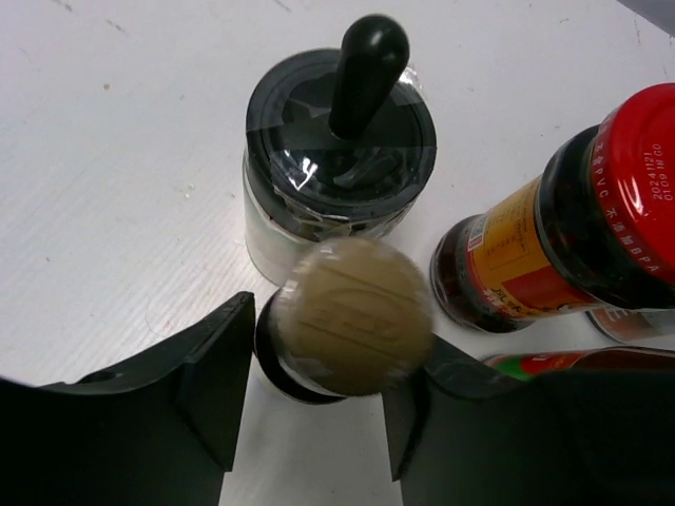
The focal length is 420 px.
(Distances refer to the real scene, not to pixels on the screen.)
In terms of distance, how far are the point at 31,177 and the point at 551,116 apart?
1.061 feet

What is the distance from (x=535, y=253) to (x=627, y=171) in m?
0.046

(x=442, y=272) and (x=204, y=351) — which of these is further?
(x=442, y=272)

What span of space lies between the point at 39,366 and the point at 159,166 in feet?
0.381

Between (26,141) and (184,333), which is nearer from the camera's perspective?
(184,333)

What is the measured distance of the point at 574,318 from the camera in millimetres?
247

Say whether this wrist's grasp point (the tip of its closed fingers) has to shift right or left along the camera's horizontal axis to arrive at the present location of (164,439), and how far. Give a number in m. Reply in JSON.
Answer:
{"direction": "left", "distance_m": 0.023}

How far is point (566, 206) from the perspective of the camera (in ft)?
0.426

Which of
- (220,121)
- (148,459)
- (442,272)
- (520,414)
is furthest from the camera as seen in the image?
(220,121)

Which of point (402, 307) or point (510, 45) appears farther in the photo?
point (510, 45)

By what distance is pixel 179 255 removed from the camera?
21.7 centimetres

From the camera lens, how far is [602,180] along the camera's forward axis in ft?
0.378

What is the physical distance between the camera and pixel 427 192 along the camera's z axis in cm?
25.3

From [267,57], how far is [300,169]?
0.173 m

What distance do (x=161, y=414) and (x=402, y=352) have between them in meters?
0.042

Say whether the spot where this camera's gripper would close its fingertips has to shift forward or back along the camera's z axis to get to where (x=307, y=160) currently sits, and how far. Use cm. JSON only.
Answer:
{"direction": "back", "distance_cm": 2.7}

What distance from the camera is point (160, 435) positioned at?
2.73 inches

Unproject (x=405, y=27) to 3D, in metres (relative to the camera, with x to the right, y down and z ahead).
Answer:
(0.053, -0.159, 0.285)

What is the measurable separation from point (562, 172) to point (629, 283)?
4.0 centimetres

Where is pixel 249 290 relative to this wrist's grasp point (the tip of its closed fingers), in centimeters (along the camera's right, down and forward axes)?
(-3.7, 0.1, 6.9)

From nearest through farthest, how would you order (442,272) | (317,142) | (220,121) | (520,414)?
(520,414) < (317,142) < (442,272) < (220,121)

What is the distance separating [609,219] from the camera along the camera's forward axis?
115mm

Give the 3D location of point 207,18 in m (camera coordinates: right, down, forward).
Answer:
(-0.077, -0.151, 0.259)

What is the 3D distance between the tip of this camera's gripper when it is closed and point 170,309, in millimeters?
97

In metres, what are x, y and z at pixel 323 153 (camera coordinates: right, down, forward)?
(-0.002, -0.031, 0.123)

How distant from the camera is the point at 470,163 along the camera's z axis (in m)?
0.264

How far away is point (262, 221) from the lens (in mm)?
148
